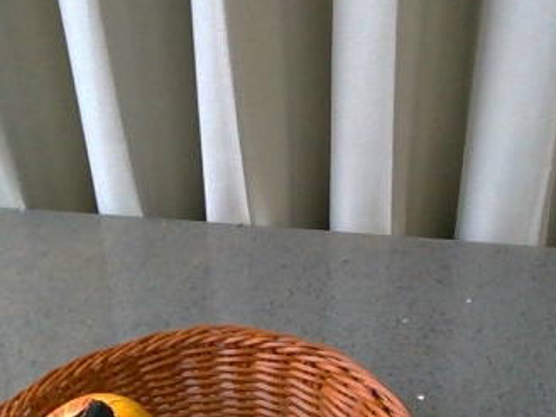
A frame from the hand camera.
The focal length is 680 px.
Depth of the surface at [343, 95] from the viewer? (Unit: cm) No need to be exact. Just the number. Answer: 61
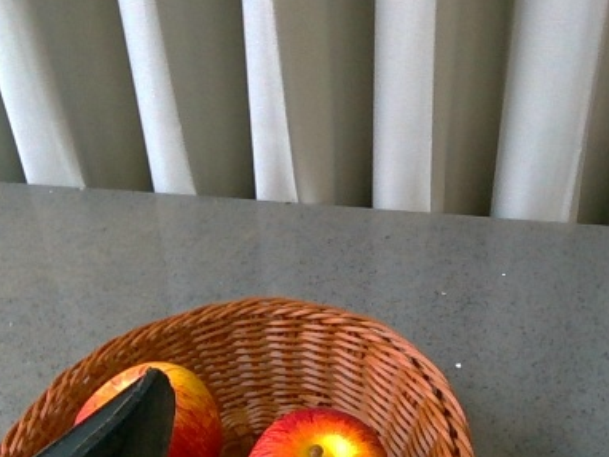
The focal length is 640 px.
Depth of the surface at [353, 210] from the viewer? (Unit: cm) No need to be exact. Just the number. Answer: 69
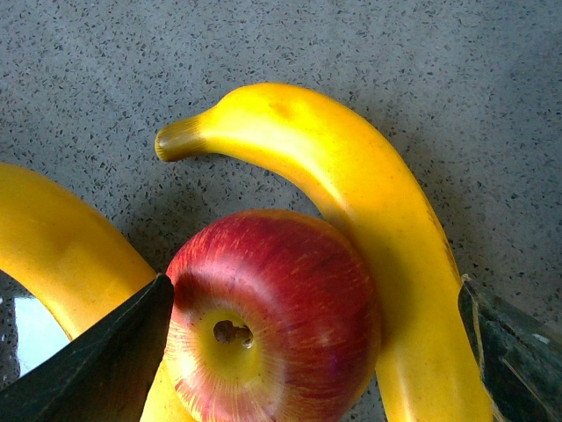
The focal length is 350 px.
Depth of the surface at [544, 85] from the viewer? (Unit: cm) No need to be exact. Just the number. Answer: 18
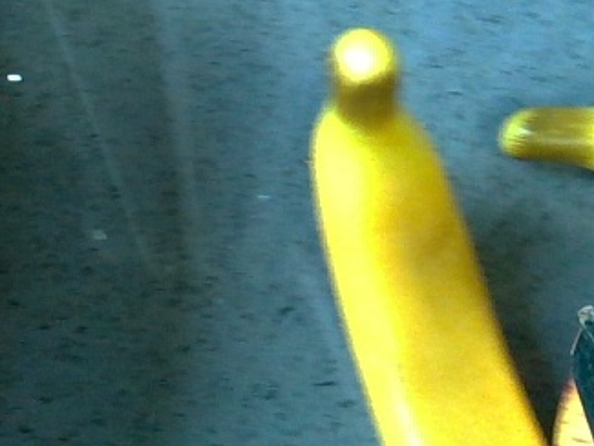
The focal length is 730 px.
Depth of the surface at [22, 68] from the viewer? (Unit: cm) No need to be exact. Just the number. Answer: 26
